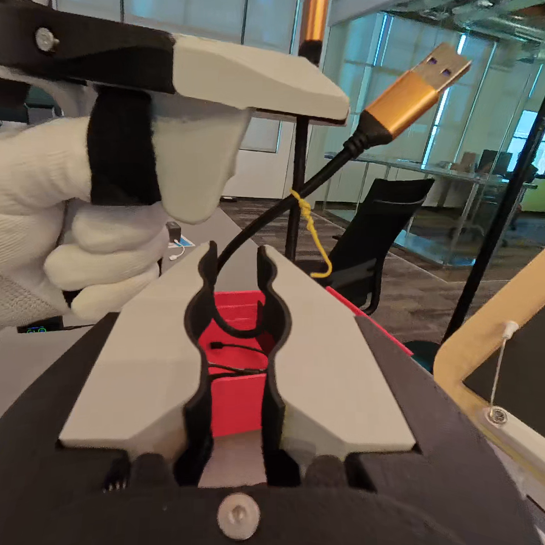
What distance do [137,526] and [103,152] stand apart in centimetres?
10.4

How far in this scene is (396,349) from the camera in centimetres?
8.7

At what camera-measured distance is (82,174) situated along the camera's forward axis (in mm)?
110

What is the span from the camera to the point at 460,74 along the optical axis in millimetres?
114

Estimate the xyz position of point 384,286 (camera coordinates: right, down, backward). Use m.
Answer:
(0.915, 0.127, -2.988)

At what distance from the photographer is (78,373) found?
0.234 ft

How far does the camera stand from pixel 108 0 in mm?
3895

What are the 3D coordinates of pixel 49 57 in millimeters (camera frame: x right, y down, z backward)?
(-66, -63, -95)

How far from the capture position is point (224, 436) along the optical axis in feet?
1.38

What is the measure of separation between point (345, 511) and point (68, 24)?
13.1cm

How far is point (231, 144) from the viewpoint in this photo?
114 mm

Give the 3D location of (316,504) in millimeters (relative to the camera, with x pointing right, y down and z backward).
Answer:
(6, 35, -51)

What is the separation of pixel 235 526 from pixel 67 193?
0.12m

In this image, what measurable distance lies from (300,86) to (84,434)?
0.350ft

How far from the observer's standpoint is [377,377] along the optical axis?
7.9 cm

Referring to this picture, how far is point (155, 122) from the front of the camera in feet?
0.37
